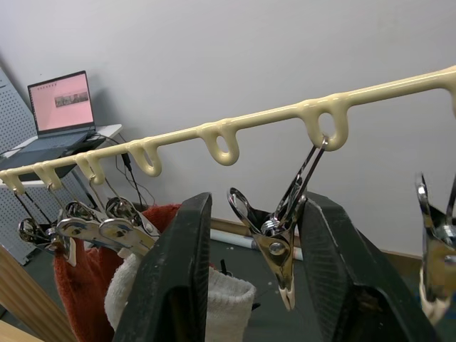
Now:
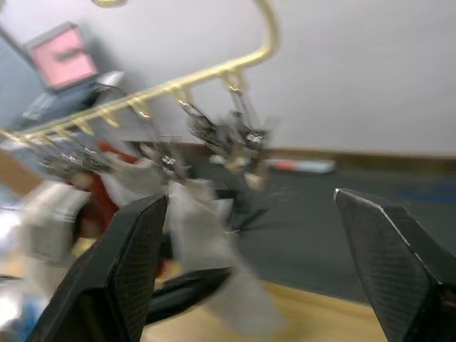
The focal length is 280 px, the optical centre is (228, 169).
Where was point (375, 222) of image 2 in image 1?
on the gripper
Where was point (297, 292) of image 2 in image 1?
out of view
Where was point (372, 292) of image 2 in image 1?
on the gripper
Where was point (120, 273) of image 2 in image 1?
on the gripper
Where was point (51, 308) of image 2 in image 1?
on the gripper
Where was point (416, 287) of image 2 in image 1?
on the gripper
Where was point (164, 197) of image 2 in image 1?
on the gripper
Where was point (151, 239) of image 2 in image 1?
on the gripper
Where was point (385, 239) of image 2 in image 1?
on the gripper
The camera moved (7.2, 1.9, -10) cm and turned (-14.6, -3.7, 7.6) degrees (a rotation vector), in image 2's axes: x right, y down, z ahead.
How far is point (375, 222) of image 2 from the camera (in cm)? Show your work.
In image 1: it moves with the camera, so can't triangulate
Depth: about 7.7 cm
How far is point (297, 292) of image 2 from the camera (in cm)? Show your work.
In image 1: out of view, so can't triangulate
Depth: about 34.2 cm
